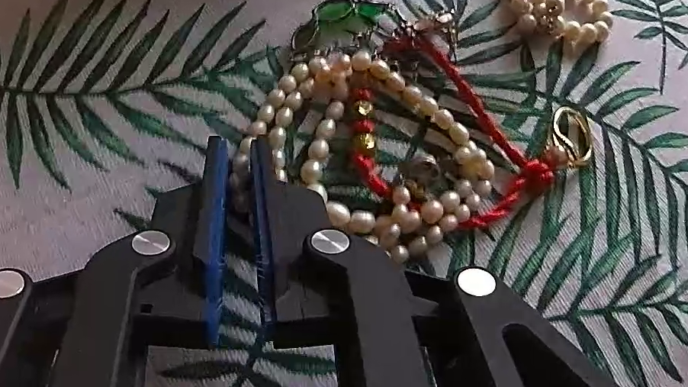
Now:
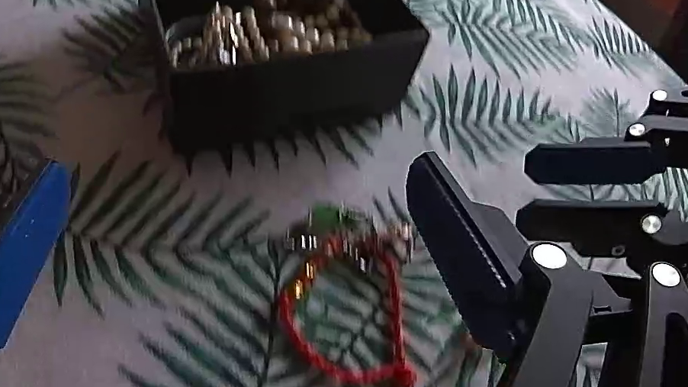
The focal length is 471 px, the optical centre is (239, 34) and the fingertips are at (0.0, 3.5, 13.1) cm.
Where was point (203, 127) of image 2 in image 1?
out of view
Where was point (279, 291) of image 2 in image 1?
[291, 118]
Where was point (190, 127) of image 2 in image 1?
out of view
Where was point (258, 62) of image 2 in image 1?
out of view
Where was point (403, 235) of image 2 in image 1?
[441, 26]
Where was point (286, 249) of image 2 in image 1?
[292, 62]
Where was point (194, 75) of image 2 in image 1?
out of view
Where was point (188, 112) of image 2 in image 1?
out of view
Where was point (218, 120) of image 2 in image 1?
out of view
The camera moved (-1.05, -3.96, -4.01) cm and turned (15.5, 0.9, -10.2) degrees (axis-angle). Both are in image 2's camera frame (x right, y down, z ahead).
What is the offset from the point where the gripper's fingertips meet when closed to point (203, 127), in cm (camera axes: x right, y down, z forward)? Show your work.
In image 1: out of view, so can't triangulate
Depth ~ 20.6 cm
Right of the camera = (x - centre x) * depth / focal length = (203 - 239) * 20.6 / 471 = -1.6 cm
Down from the camera = (y - centre y) * depth / focal length = (127 - 34) * 20.6 / 471 = 4.1 cm
Offset = (right, down, depth) - fingertips = (-1.6, 4.1, 20.6) - (0.0, 3.5, 13.1) = (-1.6, 0.6, 7.5) cm
Is that point where the fingertips would close? no
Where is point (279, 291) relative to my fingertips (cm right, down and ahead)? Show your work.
In image 1: (291, 118)
Lens distortion: too large to triangulate
Depth ~ 16.5 cm
Right of the camera ~ 1.6 cm
Down from the camera ~ 10.1 cm
Offset = (right, down, depth) - fingertips = (1.6, 10.1, 16.5) - (0.0, 3.5, 13.1) = (1.6, 6.6, 3.4) cm
Is that point where the fingertips would close? no
